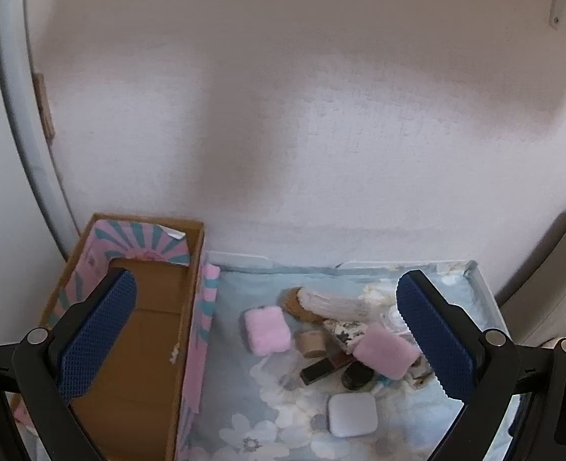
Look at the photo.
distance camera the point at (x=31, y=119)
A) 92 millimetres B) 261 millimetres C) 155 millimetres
B)
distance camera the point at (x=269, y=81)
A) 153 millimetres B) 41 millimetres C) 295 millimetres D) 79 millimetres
C)
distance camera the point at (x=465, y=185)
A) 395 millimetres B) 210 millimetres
A)
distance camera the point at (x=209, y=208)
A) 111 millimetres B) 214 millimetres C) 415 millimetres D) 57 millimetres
C)
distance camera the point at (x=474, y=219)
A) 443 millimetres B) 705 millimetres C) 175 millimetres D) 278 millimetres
A)
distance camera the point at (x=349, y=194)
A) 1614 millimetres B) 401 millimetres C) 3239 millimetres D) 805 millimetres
B)
